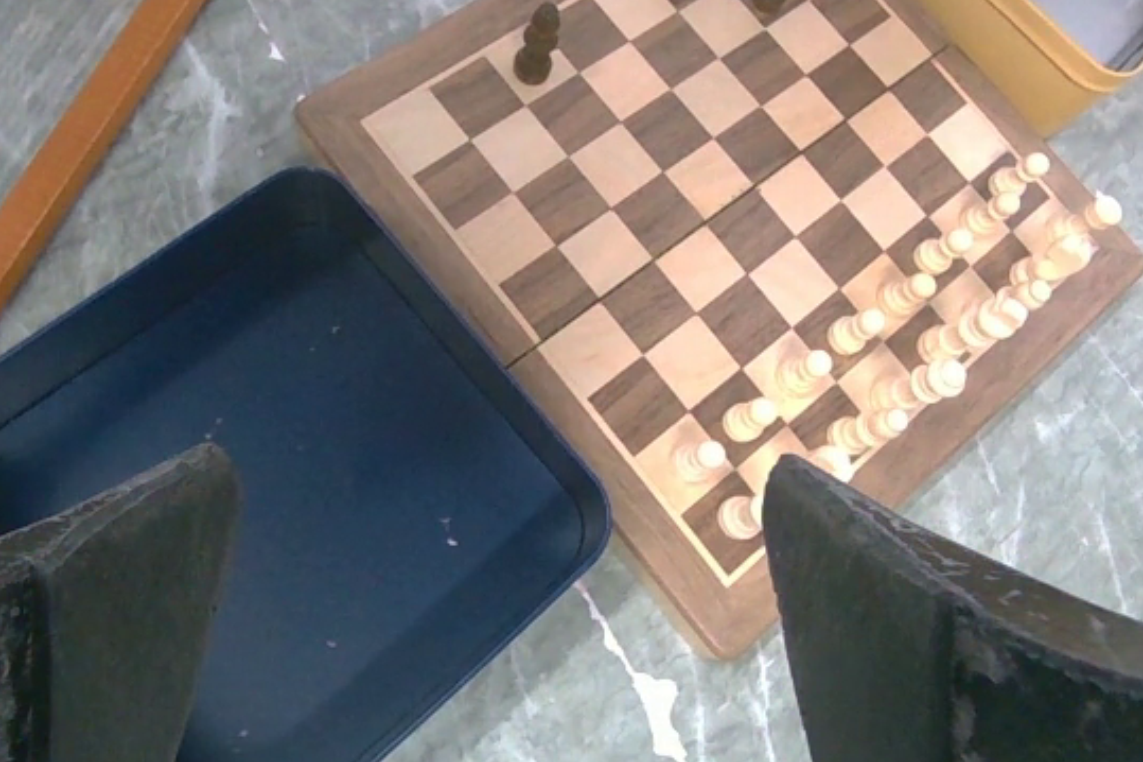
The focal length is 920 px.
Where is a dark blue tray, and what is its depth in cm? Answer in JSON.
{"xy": [276, 344], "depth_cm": 37.9}
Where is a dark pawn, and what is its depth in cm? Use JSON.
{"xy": [546, 22], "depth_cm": 37.3}
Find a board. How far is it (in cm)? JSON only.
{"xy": [658, 206], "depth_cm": 39.9}
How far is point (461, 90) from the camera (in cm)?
39.9
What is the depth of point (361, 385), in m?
0.380
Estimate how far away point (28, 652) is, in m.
0.088
